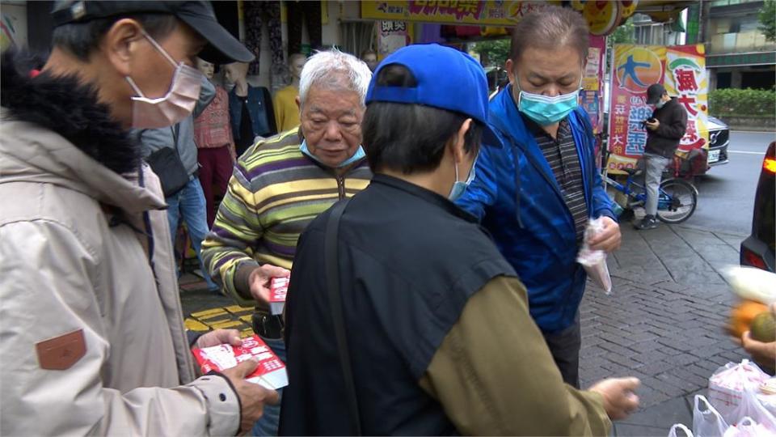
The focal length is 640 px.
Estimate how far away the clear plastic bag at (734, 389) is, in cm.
283.8
